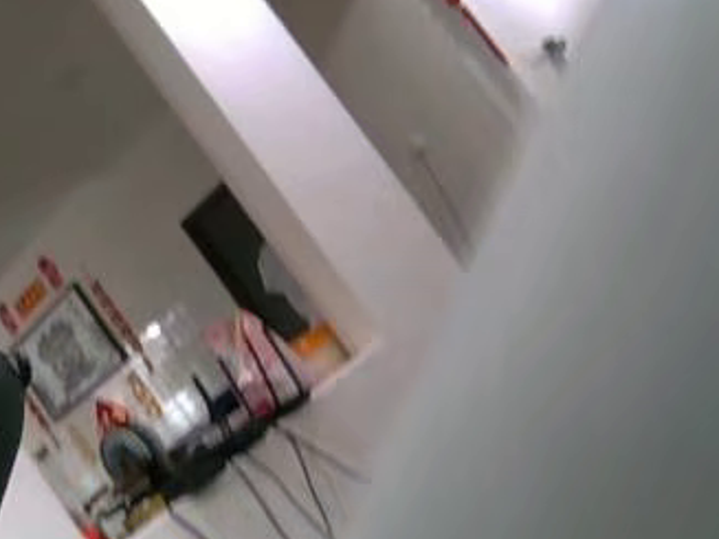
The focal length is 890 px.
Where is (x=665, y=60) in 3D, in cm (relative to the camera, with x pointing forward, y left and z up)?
(13.2, -4.2, 2.9)

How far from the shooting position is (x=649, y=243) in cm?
12.4

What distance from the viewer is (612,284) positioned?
0.126m

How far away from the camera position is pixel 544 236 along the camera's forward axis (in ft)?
0.463

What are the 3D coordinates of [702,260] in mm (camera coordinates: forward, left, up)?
(117, -42, 1)

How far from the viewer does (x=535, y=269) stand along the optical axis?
0.140m

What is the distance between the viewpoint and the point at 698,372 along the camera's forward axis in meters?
0.114

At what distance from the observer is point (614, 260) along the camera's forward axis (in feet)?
0.417

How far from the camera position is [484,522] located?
12.8 centimetres

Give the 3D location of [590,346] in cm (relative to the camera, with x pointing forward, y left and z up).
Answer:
(12.6, -3.0, -1.0)

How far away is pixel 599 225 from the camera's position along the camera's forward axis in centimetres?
13.1

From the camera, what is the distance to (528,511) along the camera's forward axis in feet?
0.405
